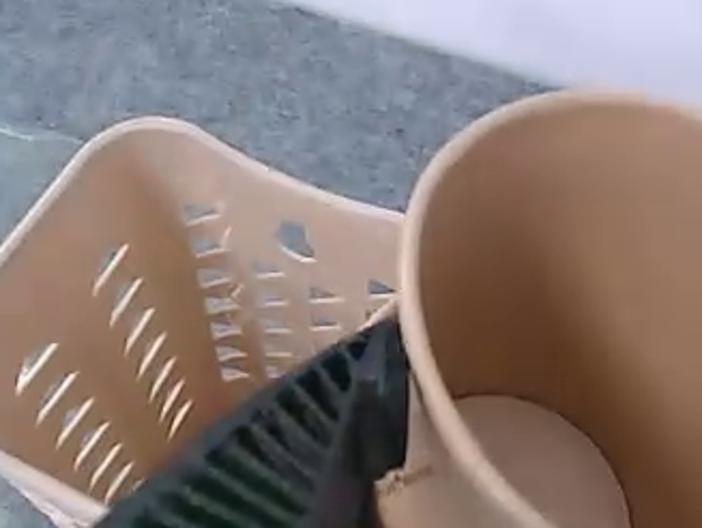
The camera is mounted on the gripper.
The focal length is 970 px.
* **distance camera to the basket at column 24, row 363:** 8.3in
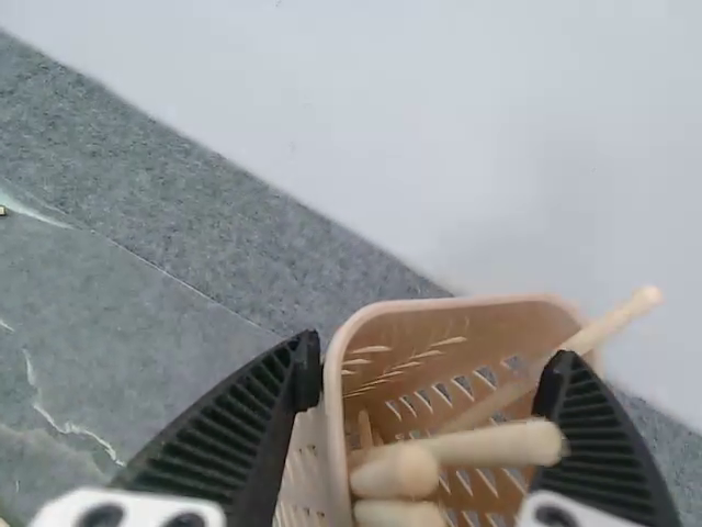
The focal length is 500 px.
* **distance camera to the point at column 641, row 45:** 8.0in
